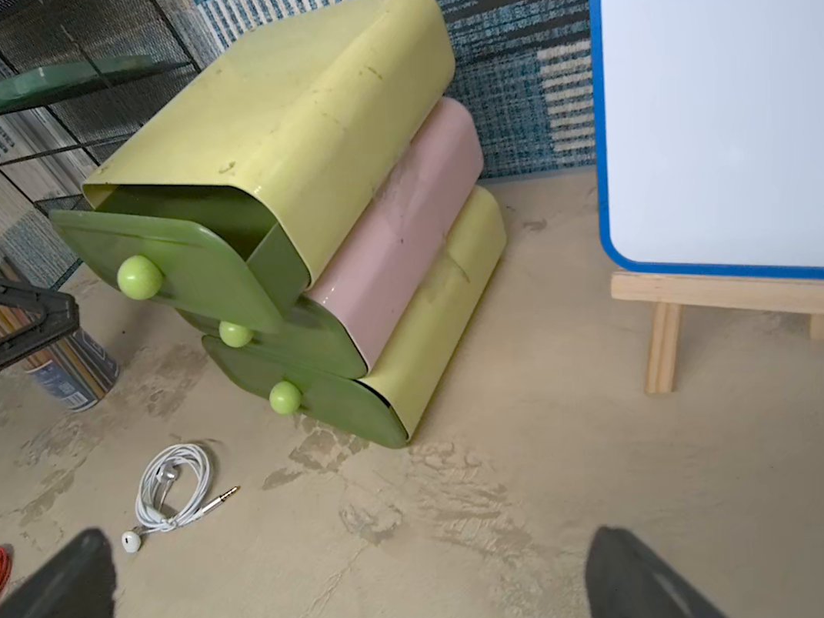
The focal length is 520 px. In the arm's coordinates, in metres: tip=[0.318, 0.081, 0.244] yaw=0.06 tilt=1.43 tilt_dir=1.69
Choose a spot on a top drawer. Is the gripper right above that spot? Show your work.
Top drawer: pixel (181, 269)
Going straight down, the gripper lands: below the picture
Error right in the picture ≈ -0.115 m
Error up in the picture ≈ 0.184 m
Picture right, in the arm's axes = (cos(yaw), sin(yaw)) = (cos(0.06), sin(0.06)) = (0.998, 0.060)
Picture up, in the arm's axes = (-sin(yaw), cos(yaw)) = (-0.060, 0.998)
Move = error right · picture right + error up · picture up = -0.115 · (0.998, 0.060) + 0.184 · (-0.060, 0.998) = (-0.126, 0.177) m
Goal = tip + move = (0.318, 0.081) + (-0.126, 0.177) = (0.192, 0.258) m
Length of the move = √((-0.126)² + 0.177²) = 0.217 m
Lined up (within 0.02 m)? 0.217 ≥ 0.02, so no
